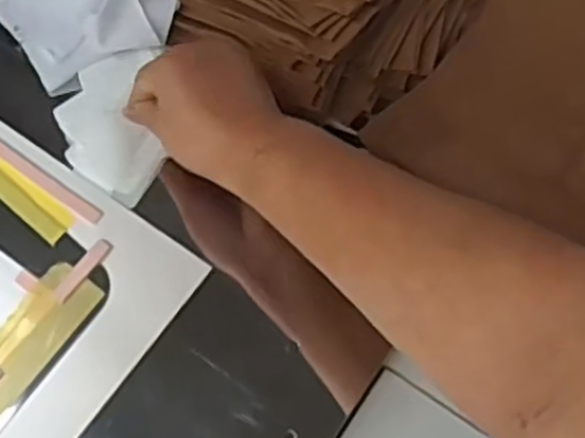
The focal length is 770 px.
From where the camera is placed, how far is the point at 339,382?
0.56 metres

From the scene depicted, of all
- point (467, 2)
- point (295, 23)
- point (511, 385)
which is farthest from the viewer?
point (467, 2)

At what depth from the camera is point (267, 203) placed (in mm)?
416

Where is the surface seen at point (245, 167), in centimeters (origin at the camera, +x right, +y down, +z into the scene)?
(-2.6, -2.9, 42.2)

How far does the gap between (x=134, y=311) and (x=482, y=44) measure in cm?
31.1

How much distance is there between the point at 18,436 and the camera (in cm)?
46.3

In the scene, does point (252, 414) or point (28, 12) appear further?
point (28, 12)

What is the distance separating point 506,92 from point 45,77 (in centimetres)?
34.0

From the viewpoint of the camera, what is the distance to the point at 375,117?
1.771ft

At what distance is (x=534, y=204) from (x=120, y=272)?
28.9 cm

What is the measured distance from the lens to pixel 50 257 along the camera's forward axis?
50.5 centimetres

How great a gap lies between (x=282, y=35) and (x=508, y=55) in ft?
0.58

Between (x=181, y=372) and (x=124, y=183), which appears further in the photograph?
(x=124, y=183)

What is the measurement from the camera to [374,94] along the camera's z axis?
1.745 ft

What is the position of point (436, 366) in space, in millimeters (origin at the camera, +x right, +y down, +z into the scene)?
(64, 65, 348)

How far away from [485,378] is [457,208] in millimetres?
79

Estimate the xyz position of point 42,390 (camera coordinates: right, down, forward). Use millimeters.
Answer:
(-152, 104, 473)

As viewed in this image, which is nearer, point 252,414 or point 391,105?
point 252,414

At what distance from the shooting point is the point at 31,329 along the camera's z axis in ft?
1.59

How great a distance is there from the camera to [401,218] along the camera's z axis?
36.5 centimetres

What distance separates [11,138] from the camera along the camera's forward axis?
1.788ft

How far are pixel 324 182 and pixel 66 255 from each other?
0.668 feet

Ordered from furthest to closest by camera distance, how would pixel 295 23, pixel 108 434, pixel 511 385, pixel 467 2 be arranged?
pixel 467 2 > pixel 295 23 > pixel 108 434 > pixel 511 385
